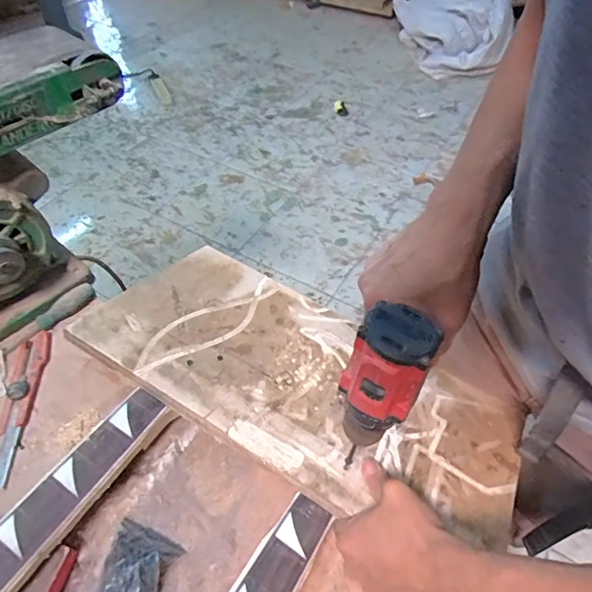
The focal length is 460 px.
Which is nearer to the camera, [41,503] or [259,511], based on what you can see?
[41,503]

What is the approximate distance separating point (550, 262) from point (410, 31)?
2505 mm

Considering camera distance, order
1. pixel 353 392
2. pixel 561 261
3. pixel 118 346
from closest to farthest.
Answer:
pixel 561 261
pixel 353 392
pixel 118 346

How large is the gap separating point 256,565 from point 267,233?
1.404m

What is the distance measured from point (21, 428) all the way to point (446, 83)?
7.813ft

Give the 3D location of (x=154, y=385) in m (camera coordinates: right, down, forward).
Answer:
(-0.151, 0.095, 0.502)

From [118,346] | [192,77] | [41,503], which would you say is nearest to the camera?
[41,503]

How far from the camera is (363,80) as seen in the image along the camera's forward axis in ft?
7.927

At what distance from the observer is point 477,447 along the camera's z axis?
1.737 feet

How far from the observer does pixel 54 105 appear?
52.0 centimetres

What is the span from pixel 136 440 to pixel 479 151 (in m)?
0.411

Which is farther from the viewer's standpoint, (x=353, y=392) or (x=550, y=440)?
(x=550, y=440)

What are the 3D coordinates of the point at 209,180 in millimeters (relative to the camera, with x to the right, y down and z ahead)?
(-352, -471, 1892)

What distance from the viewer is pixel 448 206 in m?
0.356

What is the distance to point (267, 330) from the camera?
604mm

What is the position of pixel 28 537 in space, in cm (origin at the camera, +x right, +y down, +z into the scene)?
(-23.3, 21.0, 41.2)

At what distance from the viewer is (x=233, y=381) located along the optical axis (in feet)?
1.725

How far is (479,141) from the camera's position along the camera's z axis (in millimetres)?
354

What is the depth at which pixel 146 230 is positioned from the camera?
171.3cm

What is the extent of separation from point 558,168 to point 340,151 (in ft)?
6.050

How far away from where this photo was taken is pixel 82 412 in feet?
1.771

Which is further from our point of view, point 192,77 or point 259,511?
point 192,77

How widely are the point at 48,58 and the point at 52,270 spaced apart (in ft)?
0.849
